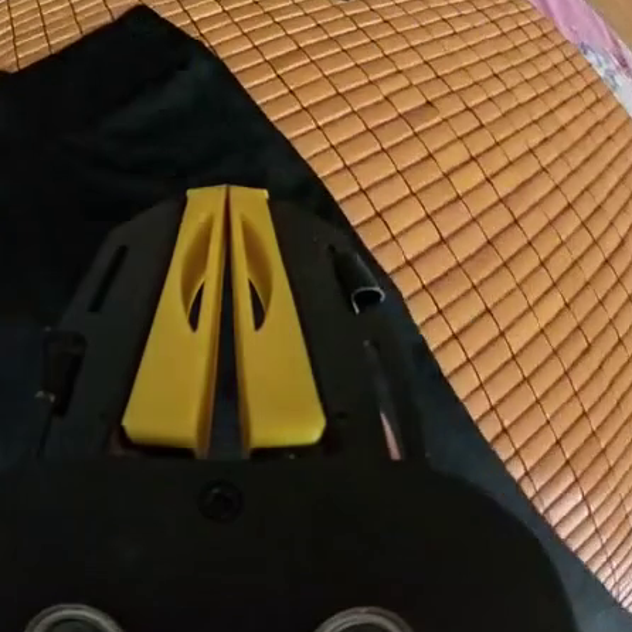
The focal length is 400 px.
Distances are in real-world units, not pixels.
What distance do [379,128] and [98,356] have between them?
0.301 meters

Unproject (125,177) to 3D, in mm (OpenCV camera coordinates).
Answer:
(-140, -97, 256)

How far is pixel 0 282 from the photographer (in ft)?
0.743

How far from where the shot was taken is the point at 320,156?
0.955 feet

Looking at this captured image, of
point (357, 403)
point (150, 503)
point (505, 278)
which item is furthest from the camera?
point (505, 278)

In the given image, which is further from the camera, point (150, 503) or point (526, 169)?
point (526, 169)

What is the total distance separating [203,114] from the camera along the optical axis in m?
0.277

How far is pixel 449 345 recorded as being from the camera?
28.8 cm

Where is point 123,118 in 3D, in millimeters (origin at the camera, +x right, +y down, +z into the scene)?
(-152, -153, 263)

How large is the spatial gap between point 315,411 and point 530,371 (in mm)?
282

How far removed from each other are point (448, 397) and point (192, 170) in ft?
0.807

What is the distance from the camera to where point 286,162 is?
11.17 inches

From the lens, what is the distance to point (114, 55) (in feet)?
0.883

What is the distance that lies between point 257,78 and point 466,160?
19.6cm

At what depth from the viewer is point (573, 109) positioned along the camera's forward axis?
14.15 inches

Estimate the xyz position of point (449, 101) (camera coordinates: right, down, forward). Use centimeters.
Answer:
(13.2, -18.5, 32.5)

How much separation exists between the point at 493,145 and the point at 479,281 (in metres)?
0.130

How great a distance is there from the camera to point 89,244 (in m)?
0.246

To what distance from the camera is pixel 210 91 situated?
281 mm

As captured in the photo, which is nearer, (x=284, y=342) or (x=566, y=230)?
(x=284, y=342)

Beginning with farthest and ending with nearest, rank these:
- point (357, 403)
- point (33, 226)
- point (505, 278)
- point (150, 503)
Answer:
1. point (505, 278)
2. point (33, 226)
3. point (357, 403)
4. point (150, 503)

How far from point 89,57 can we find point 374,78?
26.8 cm

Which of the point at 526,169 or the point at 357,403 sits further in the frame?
the point at 526,169
